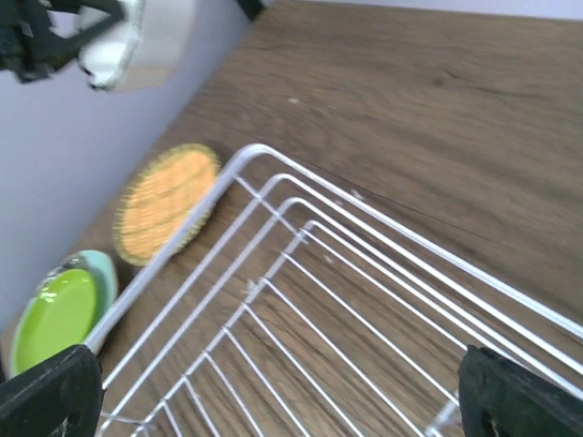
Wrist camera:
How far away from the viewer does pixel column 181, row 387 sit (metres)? About 0.408 metres.
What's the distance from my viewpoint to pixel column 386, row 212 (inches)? About 15.2 inches.
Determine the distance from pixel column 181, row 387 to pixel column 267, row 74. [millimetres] About 420 millimetres.
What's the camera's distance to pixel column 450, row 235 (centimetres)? About 34.5 centimetres.
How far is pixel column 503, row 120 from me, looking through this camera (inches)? About 14.6 inches.
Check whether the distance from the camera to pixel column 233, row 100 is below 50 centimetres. No.
